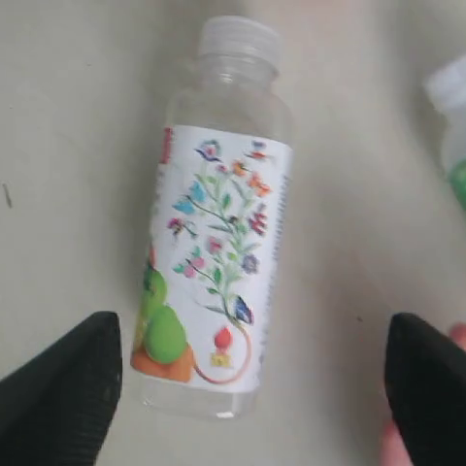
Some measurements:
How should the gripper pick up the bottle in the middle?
Grip it gently around the sides of its body so the thin plastic doesn't get crushed.

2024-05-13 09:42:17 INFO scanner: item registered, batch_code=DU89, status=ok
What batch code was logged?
The logged batch code is DU89.

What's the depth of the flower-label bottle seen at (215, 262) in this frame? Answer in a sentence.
The scene depth at the flower-label bottle seen at (215, 262) is 20.6 cm.

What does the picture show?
A clear plastic bottle with a colourful printed label lies on a pale surface between two dark gripper tips, with part of another bottle at the right edge.

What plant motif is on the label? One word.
Flowers

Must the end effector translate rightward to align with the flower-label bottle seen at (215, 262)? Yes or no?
no

